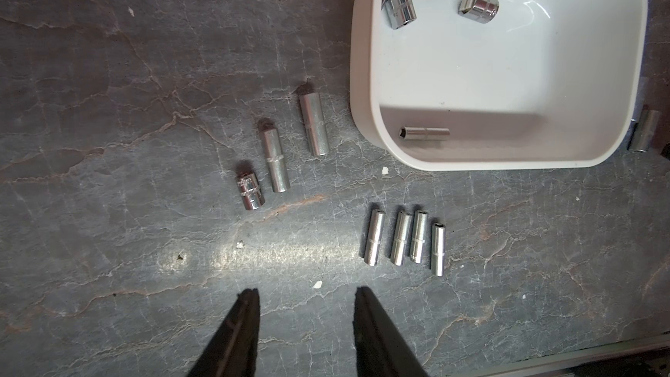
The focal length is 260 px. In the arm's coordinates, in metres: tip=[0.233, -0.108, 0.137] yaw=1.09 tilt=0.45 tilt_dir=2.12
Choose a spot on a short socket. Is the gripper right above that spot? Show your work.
Short socket: pixel (250, 191)
Going straight down, the gripper lands at: (269, 204)
Gap right in the image ≈ -0.015 m
Gap up in the image ≈ 0.014 m
Image right, in the arm's axes = (cos(yaw), sin(yaw)) = (cos(1.09), sin(1.09)) = (0.462, 0.887)
Image up, in the arm's axes = (-sin(yaw), cos(yaw)) = (-0.887, 0.462)
Move = gap right × image right + gap up × image up = -0.015 × (0.462, 0.887) + 0.014 × (-0.887, 0.462) = (-0.019, -0.007) m
New position = tip + move = (0.233, -0.108) + (-0.019, -0.007) = (0.214, -0.115) m
Length of the move = √((-0.019)² + (-0.007)²) = 0.02025 m
Lined up (within 0.02 m)? 0.02025 ≥ 0.02, so no
